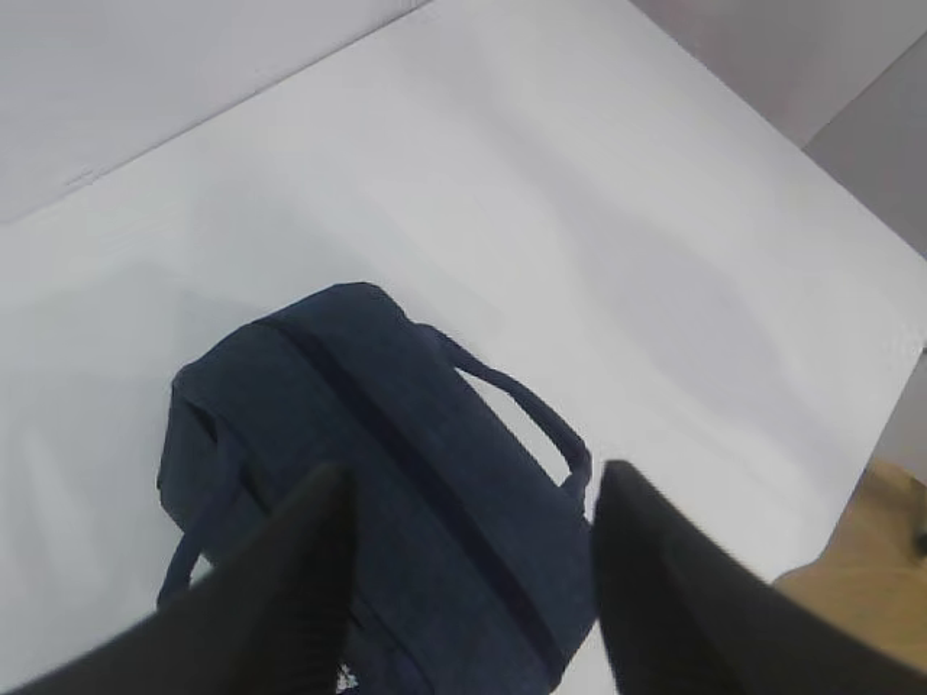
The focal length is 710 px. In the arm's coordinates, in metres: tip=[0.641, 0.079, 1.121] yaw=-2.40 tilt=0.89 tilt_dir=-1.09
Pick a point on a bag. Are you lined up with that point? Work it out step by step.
Bag: pixel (439, 543)
Spot straight below the gripper: (283, 648)
Error right in the image: about 0.043 m
Error up in the image: about 0.032 m
Image right, in the arm's axes = (cos(yaw), sin(yaw)) = (cos(-2.40), sin(-2.40)) = (-0.737, -0.675)
Image up, in the arm's axes = (-sin(yaw), cos(yaw)) = (0.675, -0.737)
Move = error right * image right + error up * image up = 0.043 * (-0.737, -0.675) + 0.032 * (0.675, -0.737) = (-0.010, -0.053) m
Target = tip + move = (0.641, 0.079) + (-0.010, -0.053) = (0.631, 0.026) m
Length of the move = sqrt((-0.010)^2 + (-0.053)^2) = 0.054 m
Lined up (within 0.02 m)? 0.054 >= 0.02, so no
